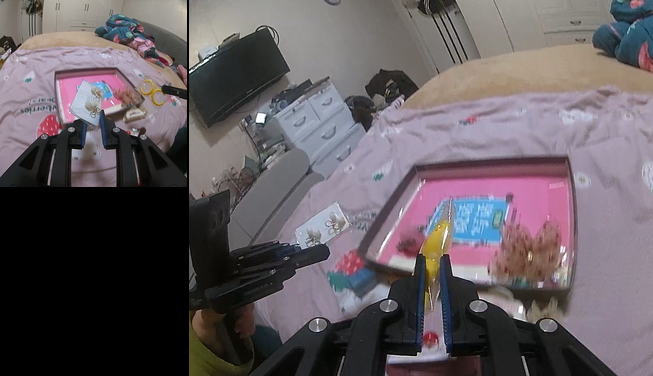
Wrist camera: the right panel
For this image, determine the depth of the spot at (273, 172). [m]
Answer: 1.108 metres.
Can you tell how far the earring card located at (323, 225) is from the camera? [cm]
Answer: 23.6 centimetres.
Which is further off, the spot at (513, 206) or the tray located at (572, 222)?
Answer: The spot at (513, 206).
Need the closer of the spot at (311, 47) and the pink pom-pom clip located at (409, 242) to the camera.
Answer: The pink pom-pom clip located at (409, 242).
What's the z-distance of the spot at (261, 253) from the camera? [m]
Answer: 0.211 metres.
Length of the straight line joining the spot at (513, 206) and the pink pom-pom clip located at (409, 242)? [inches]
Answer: 6.6 inches.
